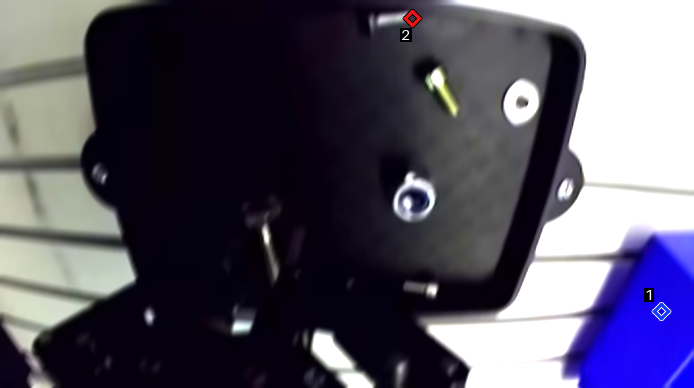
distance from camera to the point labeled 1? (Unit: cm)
Roughly 17.5 cm.
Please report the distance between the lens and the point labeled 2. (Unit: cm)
Roughly 13.6 cm.
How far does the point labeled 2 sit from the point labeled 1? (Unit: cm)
Roughly 21.7 cm.
